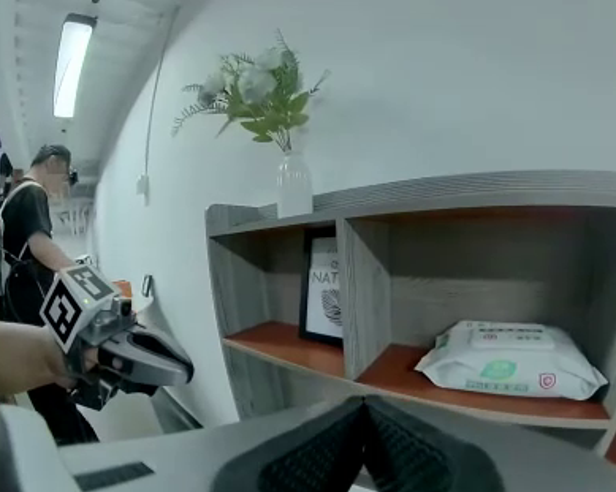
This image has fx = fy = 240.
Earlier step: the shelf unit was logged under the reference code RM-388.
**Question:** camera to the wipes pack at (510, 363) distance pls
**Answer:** 16.6 cm.

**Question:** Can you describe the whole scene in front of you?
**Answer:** A grey wooden shelf unit with reddish-brown shelf surfaces stands against a white wall, holding a framed print and a white soft pack, with a white vase of flowers and greenery on top. On the left, a hand holds a device with black-and-white square markers on it, and a person in dark clothes stands further back. A bright ceiling light is on above them.

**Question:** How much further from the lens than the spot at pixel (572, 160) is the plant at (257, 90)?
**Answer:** 17.4 cm.

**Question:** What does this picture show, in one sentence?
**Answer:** It shows a gripper in front of a grey shelf unit with a few items on it, with another hand-held device and a person off to the left.

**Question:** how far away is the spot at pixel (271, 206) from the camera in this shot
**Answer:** 53.8 cm.

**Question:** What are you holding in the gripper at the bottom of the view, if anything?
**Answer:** Nothing, as far as I can see.

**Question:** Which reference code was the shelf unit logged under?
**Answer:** The shelf unit was logged under RM-388.

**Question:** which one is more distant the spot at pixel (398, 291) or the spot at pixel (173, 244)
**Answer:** The spot at pixel (173, 244).

